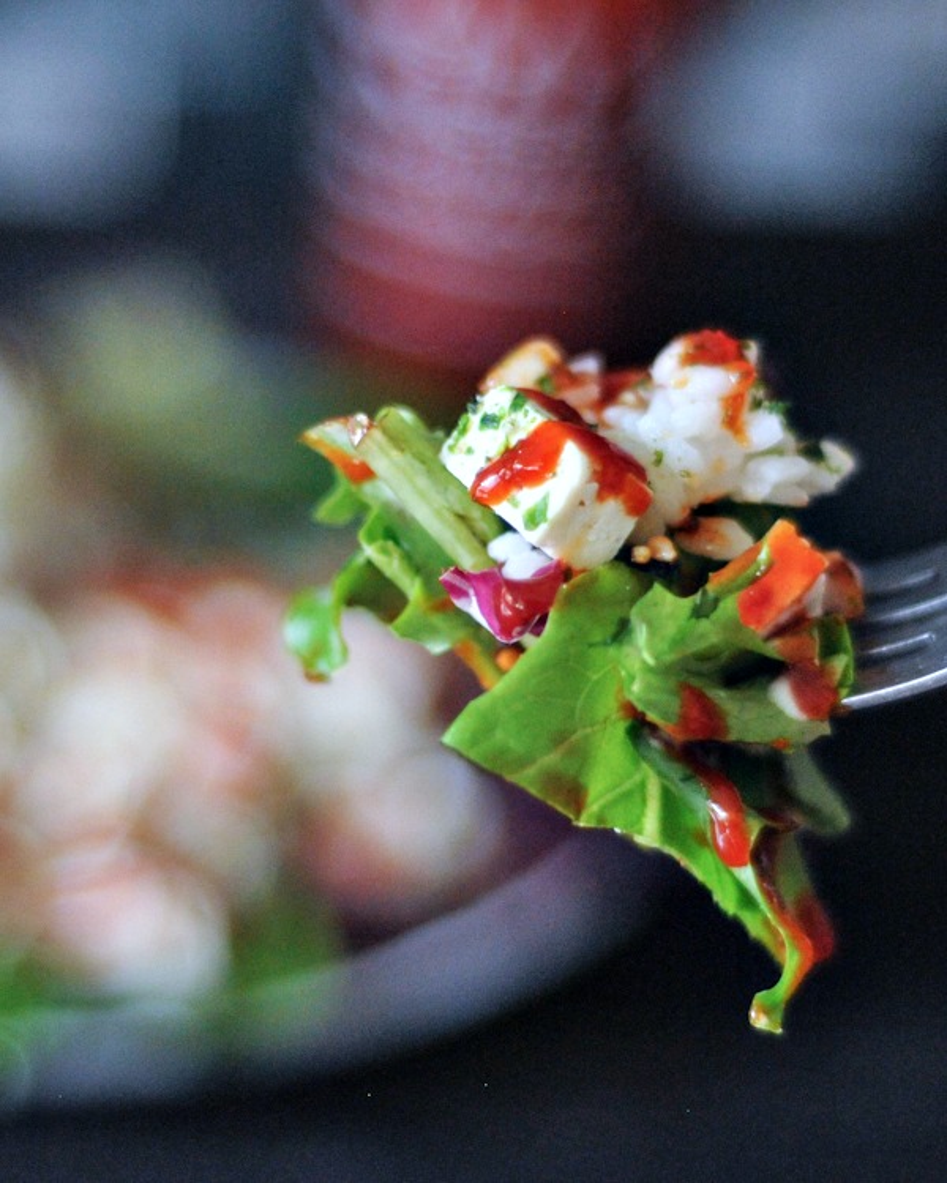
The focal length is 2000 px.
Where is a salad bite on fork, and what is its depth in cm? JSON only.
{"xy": [622, 604], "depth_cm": 18.2}
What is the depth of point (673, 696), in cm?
18.0
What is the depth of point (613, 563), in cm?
18.2
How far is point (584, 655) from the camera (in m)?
0.183
